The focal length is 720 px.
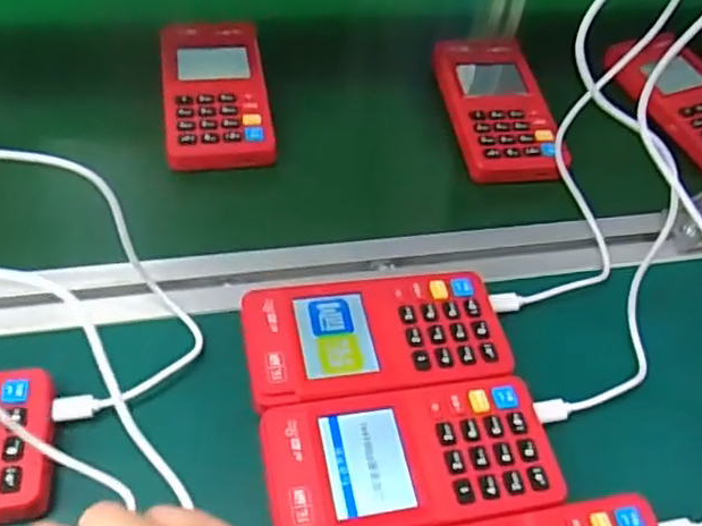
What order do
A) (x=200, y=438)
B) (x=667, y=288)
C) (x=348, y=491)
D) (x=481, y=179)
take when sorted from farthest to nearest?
(x=481, y=179) → (x=667, y=288) → (x=200, y=438) → (x=348, y=491)

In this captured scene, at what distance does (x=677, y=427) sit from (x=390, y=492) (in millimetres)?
165

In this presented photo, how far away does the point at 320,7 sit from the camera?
96.6 cm

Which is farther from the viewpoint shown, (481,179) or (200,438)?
(481,179)

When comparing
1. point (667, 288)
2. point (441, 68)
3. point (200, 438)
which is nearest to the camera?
point (200, 438)

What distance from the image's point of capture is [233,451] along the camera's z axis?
0.361m

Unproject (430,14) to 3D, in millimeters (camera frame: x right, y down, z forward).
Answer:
(101, -316, 916)

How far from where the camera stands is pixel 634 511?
0.330 metres

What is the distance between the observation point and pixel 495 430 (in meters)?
0.350

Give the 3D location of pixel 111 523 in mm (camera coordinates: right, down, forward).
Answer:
(-83, 91, 255)

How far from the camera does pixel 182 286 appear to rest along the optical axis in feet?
1.356

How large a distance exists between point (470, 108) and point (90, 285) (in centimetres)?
28.4

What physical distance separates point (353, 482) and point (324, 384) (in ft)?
0.164

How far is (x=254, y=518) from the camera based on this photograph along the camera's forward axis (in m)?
0.340

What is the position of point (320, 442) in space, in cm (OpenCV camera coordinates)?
(-1.4, 8.3, 33.6)

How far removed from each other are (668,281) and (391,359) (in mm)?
171

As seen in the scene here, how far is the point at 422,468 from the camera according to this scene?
13.07 inches

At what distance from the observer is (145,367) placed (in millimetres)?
376

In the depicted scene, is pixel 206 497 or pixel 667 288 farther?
pixel 667 288

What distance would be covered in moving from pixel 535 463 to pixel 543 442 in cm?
1.2

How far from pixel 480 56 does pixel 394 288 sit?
242mm

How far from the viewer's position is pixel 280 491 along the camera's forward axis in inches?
12.57

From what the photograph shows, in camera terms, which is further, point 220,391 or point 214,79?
point 214,79
